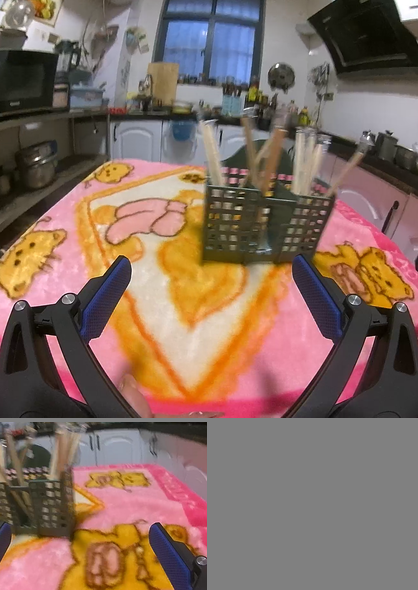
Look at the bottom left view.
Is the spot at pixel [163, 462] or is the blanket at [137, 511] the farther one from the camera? spot at pixel [163, 462]
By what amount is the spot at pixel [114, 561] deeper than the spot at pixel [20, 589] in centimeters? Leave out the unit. 5.5
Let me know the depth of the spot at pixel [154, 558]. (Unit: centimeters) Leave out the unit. 24.1
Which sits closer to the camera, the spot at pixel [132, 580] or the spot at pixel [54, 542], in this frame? spot at pixel [132, 580]
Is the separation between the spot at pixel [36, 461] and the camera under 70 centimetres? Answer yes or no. Yes.
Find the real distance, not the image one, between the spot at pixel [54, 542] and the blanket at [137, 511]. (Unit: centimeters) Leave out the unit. 18.5
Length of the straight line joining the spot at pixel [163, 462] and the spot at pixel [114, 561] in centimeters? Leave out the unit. 79.1
